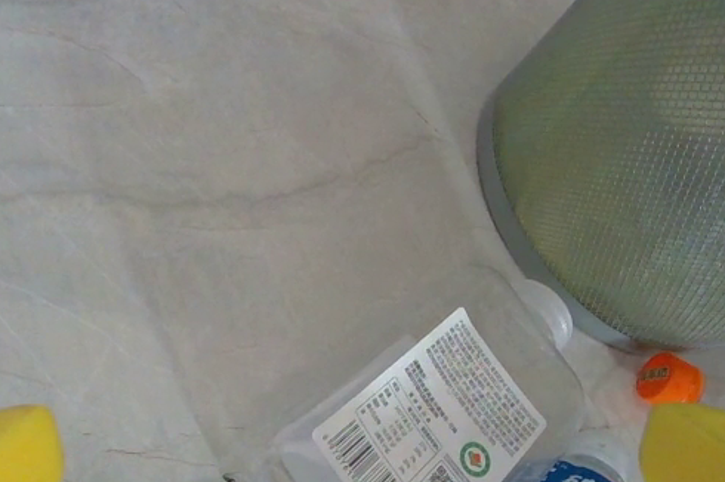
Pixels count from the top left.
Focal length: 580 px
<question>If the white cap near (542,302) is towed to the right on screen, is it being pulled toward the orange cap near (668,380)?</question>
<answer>yes</answer>
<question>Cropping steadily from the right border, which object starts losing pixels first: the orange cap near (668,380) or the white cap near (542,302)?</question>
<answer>the orange cap</answer>
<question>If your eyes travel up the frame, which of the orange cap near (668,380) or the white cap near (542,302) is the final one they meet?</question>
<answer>the white cap</answer>
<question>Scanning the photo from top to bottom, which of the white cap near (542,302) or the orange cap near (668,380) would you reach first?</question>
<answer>the white cap</answer>
